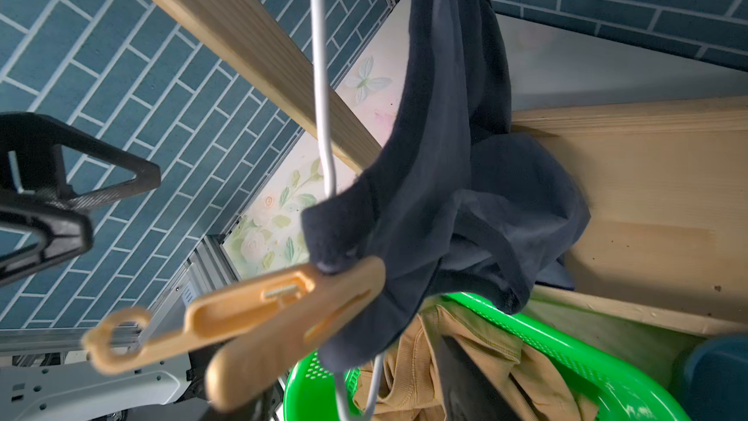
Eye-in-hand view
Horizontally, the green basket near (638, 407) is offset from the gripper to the right.
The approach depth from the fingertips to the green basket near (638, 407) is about 98 mm.
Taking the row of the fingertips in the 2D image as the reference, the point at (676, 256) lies above it.
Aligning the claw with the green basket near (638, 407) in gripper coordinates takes 273 mm to the right and 210 mm down.
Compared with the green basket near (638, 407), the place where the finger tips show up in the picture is higher.
